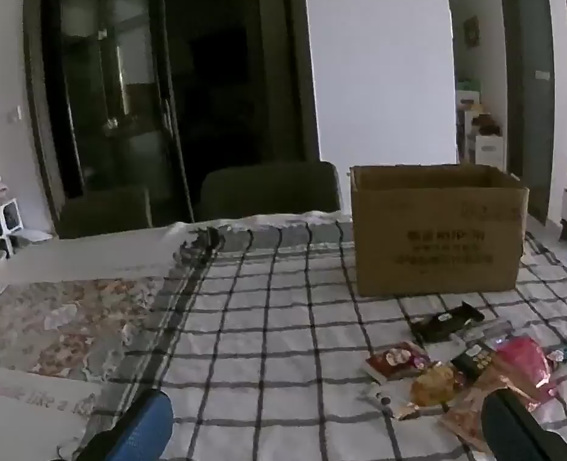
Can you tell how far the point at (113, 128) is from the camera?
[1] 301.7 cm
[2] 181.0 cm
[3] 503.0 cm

[2]

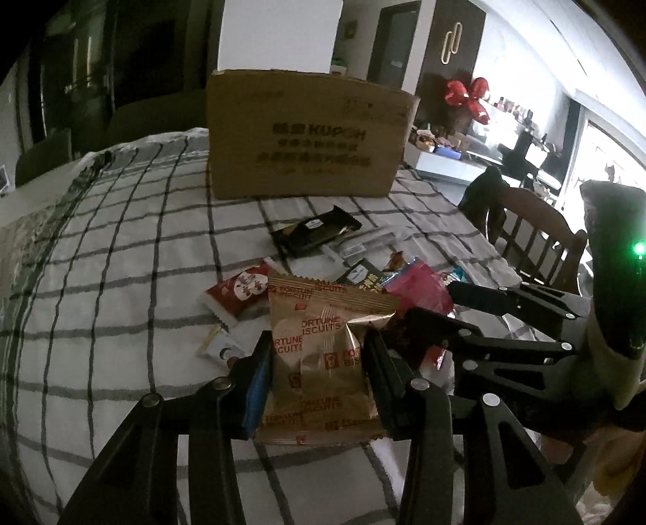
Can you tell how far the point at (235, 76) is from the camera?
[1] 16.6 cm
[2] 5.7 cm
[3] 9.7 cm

[1]

